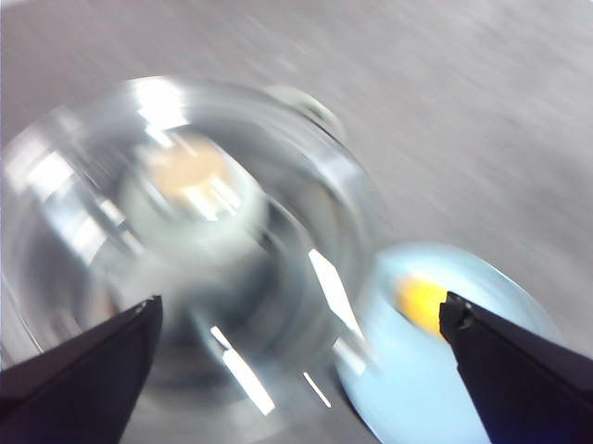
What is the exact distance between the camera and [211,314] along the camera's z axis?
307mm

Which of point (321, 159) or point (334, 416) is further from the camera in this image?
point (334, 416)

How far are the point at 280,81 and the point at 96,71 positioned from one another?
20.6 cm

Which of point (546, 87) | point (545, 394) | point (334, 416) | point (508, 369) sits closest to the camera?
point (545, 394)

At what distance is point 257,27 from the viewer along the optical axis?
1.801 ft

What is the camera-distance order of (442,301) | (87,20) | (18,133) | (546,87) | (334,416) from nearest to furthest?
(334,416)
(442,301)
(18,133)
(87,20)
(546,87)

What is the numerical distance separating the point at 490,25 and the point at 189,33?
1.427 ft

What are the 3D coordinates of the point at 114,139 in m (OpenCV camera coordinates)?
(-0.130, -0.057, 0.290)

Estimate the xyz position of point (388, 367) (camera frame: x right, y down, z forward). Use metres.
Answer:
(0.017, 0.030, 0.086)

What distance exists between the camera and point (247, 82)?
0.500 metres

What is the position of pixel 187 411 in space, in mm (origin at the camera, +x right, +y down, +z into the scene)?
(-18, 29, 64)

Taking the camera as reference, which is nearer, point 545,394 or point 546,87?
point 545,394

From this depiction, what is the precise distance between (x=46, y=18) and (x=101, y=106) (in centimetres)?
31.9

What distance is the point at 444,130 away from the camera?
20.17 inches

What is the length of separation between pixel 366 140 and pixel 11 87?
15.24 inches

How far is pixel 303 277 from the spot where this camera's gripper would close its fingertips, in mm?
183

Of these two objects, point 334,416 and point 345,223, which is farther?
point 334,416

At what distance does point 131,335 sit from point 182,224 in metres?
0.133

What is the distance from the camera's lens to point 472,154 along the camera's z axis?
0.501 metres

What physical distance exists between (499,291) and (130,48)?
19.09 inches

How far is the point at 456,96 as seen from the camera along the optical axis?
544 mm

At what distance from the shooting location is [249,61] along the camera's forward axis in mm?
518

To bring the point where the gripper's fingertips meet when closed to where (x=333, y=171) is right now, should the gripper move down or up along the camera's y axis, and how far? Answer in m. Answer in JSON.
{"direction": "up", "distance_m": 0.064}

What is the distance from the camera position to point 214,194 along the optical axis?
0.691 feet

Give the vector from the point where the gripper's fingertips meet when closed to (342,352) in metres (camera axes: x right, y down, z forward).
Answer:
(0.010, 0.008, -0.020)

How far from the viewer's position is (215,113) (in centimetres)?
31.3

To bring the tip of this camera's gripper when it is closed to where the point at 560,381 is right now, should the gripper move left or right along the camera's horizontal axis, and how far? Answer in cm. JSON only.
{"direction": "right", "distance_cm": 4.2}
